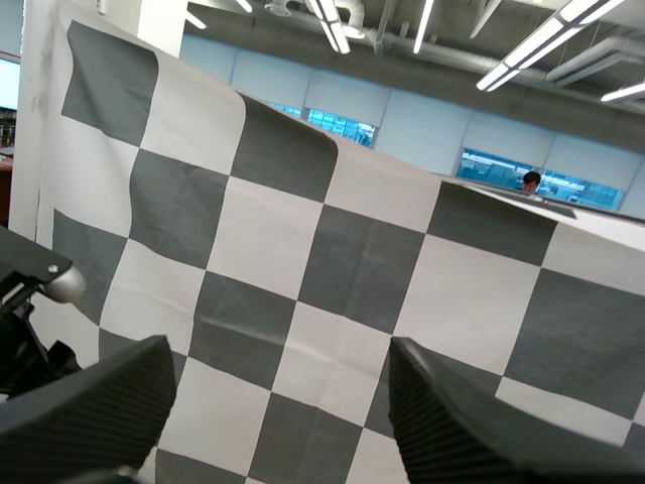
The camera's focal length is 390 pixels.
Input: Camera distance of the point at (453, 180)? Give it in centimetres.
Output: 54.6 cm or so.
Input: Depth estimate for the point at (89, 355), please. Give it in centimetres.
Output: 68.8 cm, roughly.
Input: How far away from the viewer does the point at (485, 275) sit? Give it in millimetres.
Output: Its depth is about 536 mm.
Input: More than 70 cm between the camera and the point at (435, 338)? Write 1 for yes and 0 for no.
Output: 0
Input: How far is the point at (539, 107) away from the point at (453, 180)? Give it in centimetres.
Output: My estimate is 566.9 cm.
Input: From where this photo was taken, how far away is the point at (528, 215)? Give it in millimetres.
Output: Maybe 517 mm.
